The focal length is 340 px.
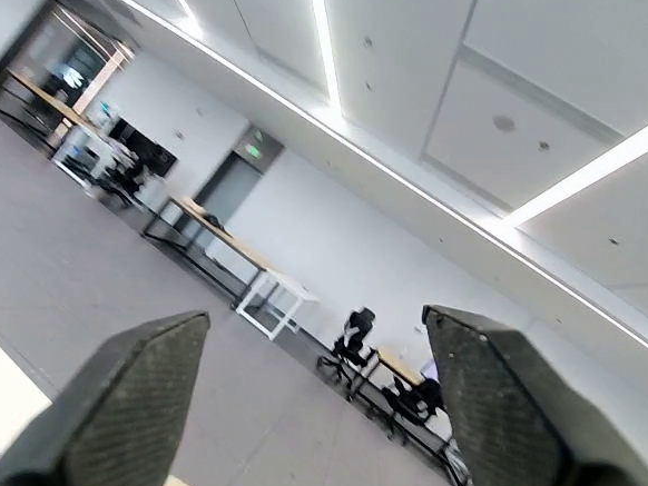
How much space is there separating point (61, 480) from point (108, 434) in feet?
0.03

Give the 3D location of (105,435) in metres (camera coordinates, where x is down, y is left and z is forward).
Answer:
(0.033, 0.038, 0.055)

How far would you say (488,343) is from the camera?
6.7cm

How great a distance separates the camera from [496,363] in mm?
64

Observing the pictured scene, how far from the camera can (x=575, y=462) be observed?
0.05 m

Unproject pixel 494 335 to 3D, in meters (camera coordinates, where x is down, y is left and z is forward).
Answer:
(0.019, -0.036, 0.068)

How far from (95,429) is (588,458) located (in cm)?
7.6

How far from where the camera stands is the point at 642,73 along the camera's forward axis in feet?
5.24

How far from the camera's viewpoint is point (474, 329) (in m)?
0.07

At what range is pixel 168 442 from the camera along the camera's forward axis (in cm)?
7.4

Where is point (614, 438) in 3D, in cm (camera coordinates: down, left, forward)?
(3.0, -4.5, 4.8)

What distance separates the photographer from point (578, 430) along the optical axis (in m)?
0.05

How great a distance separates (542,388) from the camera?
5.7cm

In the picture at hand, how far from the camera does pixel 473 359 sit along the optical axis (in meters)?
0.07
